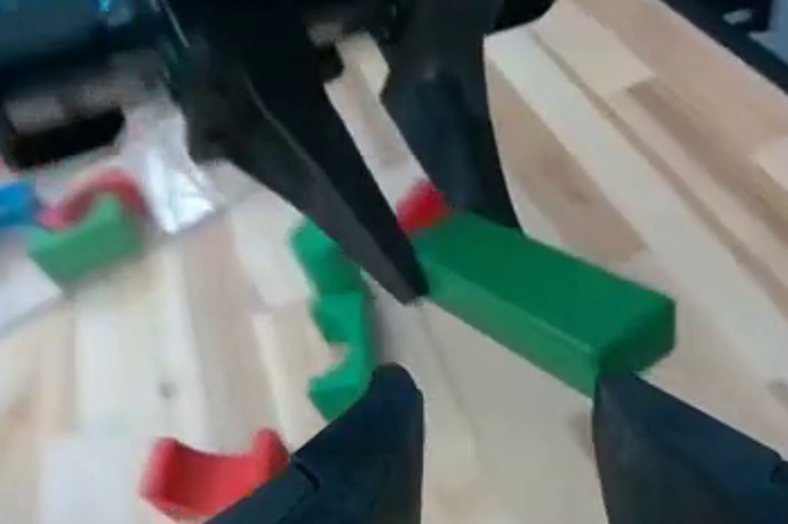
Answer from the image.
If you cropped rows off the bottom of the photo one at a time, which of the red block @ (199, 482) or the green block @ (584, 324) would disappear first? -> the red block
To centre the green block @ (584, 324) in the next shot, should the wrist yaw right or left? -> right
If someone looked at this image through the back of the sheet, on which side of the green block @ (584, 324) would they see the red block @ (199, 482), right or left? -> right
